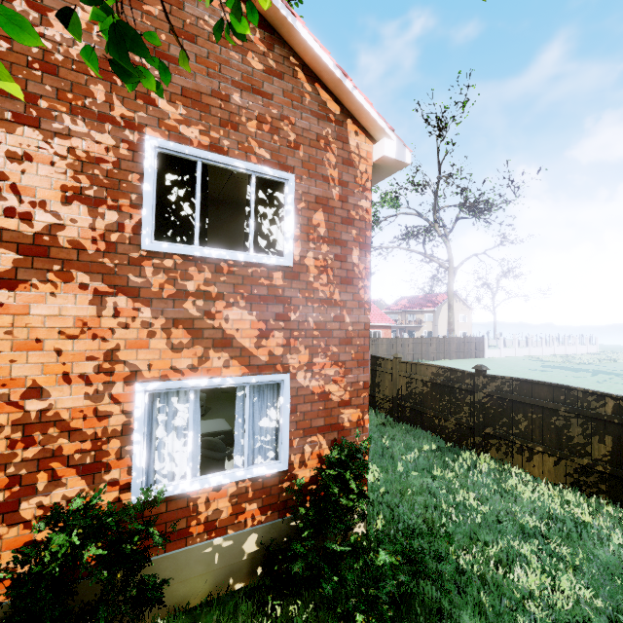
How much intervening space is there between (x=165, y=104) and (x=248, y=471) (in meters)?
4.94

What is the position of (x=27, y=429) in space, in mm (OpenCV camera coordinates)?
(-2952, 1230, 3240)

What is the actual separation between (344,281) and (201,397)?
6.37 meters

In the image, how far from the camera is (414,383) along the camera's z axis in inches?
418

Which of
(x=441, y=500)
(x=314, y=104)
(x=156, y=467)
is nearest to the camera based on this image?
(x=156, y=467)

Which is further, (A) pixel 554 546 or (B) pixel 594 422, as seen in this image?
(B) pixel 594 422

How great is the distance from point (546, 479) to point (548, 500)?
1313mm

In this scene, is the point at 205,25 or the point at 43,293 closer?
the point at 43,293

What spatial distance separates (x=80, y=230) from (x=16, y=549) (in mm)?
3379

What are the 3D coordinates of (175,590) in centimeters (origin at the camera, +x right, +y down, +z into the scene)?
(-169, 346, 387)

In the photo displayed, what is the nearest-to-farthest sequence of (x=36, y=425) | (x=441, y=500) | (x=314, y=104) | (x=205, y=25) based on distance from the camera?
1. (x=36, y=425)
2. (x=205, y=25)
3. (x=314, y=104)
4. (x=441, y=500)

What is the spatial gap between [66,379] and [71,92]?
3180mm

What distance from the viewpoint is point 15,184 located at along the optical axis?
3236mm

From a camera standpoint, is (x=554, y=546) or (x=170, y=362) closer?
(x=170, y=362)

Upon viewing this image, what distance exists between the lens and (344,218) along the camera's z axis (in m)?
5.19

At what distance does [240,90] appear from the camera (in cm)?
439

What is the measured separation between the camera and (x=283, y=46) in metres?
4.73

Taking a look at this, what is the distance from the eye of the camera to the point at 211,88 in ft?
13.8

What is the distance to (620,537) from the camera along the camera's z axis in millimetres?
5078

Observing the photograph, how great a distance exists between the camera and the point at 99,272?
3566 millimetres

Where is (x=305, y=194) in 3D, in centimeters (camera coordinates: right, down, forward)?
(-10, -183, 485)

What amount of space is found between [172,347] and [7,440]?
1.77 meters

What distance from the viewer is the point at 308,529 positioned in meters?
4.16
